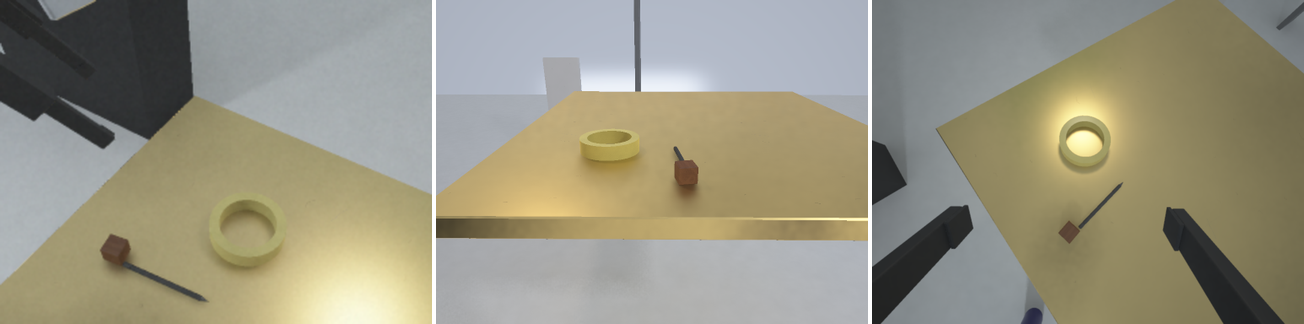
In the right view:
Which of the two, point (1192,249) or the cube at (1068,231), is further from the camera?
It's the cube at (1068,231).
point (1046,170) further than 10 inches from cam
yes
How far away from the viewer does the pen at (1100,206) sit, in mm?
343 millimeters, roughly.
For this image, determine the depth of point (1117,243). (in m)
Close to 0.334 meters.
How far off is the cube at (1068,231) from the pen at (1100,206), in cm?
Around 7.4 centimeters.
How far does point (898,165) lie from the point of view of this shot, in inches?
Maybe 40.2 inches.
